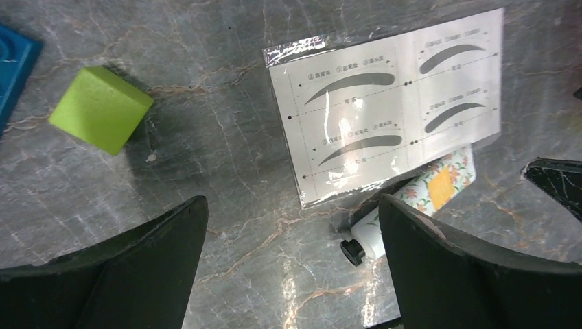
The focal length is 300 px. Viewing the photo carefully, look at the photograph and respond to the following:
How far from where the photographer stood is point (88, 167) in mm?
136

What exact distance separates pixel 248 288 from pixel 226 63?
5.31 inches

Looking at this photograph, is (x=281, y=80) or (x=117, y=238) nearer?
(x=117, y=238)

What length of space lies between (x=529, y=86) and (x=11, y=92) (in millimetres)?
294

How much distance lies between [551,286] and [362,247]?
5.29 inches

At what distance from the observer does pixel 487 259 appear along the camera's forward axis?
0.07 m

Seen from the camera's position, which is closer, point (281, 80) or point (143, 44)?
point (143, 44)

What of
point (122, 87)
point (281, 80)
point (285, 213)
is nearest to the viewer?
point (122, 87)

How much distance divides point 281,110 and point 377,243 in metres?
0.10

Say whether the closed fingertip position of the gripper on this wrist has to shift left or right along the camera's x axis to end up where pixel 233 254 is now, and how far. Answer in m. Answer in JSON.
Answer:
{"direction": "left", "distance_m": 0.035}

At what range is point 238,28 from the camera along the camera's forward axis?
13.8cm

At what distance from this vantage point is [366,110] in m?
0.17

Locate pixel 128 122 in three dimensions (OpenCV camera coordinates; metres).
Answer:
(-0.064, -0.017, 0.113)

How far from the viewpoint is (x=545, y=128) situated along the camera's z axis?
0.23m

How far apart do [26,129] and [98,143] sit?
0.133 ft

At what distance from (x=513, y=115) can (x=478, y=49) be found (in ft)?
0.21

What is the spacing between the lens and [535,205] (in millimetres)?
256

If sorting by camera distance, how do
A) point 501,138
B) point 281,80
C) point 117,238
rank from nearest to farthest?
1. point 117,238
2. point 281,80
3. point 501,138

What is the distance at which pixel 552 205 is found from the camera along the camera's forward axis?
0.26 meters

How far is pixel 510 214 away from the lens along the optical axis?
9.76 inches

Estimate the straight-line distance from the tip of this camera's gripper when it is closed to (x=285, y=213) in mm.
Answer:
31

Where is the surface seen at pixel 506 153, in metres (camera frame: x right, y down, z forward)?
(0.159, -0.009, 0.222)

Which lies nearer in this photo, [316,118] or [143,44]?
[143,44]

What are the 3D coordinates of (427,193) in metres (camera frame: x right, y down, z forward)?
(0.085, 0.018, 0.190)

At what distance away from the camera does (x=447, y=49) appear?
177mm

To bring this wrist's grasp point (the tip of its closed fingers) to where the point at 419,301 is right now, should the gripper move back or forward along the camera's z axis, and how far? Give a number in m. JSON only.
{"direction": "back", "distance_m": 0.048}

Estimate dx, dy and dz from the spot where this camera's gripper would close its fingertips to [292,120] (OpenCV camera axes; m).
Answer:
(0.000, -0.043, 0.011)
